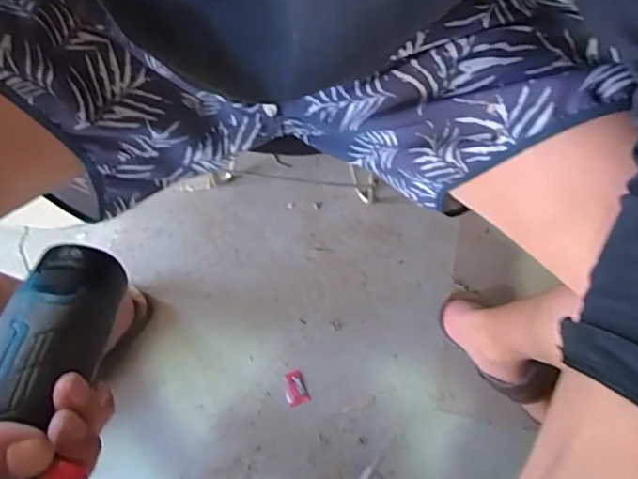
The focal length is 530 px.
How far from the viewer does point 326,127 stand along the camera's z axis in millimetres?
474

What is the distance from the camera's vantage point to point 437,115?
15.95 inches

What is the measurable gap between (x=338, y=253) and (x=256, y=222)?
5.81 inches

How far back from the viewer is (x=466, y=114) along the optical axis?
0.388 metres

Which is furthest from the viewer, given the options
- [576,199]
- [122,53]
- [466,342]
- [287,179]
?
[287,179]

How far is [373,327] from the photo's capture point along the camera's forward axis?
827 millimetres

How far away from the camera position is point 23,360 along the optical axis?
239 mm

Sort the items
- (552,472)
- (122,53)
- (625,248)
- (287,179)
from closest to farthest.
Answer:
(552,472), (625,248), (122,53), (287,179)

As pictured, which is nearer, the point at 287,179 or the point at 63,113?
the point at 63,113

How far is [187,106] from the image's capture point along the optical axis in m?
0.477

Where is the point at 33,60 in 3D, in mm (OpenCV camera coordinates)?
(-207, -130, 376)

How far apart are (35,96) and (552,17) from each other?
0.382 m

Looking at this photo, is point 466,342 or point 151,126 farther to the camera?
point 466,342

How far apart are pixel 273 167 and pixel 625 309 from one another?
2.342 ft

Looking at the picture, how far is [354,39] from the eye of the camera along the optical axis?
0.256 meters

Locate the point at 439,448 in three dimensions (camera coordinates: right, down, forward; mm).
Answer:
(171, 296, 754)

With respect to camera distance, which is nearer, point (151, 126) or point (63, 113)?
point (63, 113)

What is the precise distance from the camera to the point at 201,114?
0.482m

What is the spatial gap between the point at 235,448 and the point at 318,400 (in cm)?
14.0

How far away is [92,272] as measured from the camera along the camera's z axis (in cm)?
28.3

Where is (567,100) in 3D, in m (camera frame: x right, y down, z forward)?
(0.158, -0.088, 0.336)

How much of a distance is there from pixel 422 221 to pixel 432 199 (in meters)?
0.394

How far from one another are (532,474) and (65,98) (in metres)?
0.390
